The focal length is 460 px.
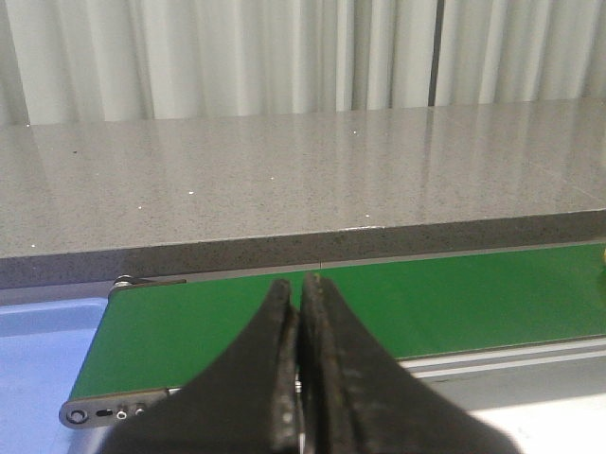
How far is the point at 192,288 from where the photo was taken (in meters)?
0.491

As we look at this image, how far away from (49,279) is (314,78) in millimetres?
772

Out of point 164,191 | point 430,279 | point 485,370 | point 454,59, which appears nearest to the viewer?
point 485,370

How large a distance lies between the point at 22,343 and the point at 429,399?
1.890 feet

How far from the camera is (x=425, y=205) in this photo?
0.616 metres

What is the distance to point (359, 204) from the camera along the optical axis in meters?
0.624

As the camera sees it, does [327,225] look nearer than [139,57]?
Yes

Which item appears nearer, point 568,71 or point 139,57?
point 139,57

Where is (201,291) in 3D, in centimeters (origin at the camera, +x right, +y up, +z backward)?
(-10.7, -9.0, -48.7)

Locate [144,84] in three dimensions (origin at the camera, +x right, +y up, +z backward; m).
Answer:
(-0.368, 0.281, -1.079)

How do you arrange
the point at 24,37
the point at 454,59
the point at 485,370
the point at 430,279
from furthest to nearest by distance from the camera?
the point at 454,59 > the point at 24,37 > the point at 430,279 > the point at 485,370

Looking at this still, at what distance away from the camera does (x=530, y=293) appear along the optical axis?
0.468 meters

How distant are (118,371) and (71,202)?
341 millimetres

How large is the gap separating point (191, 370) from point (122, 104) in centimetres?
84.1

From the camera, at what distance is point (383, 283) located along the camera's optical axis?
0.492m

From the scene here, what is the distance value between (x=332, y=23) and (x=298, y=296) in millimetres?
806

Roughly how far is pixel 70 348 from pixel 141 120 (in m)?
0.708

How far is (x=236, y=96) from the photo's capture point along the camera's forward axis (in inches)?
43.41

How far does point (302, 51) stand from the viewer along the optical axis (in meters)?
1.063

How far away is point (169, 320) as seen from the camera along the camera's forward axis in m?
0.447

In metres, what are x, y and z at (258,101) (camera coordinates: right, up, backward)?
(-0.108, 0.251, -1.117)

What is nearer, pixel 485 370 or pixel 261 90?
pixel 485 370

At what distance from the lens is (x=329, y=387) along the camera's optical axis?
0.251 feet
